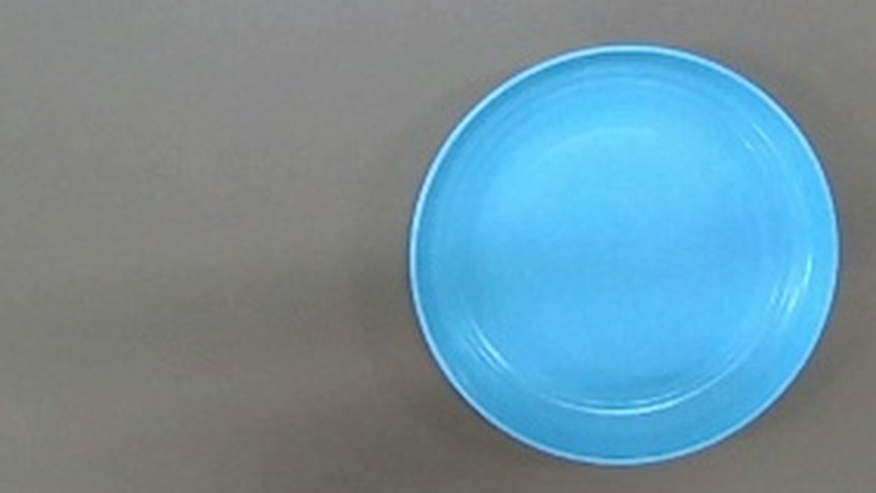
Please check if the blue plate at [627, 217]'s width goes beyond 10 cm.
Yes
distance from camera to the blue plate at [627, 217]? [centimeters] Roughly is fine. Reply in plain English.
Looking through the camera, the blue plate at [627, 217] is about 57 cm away.
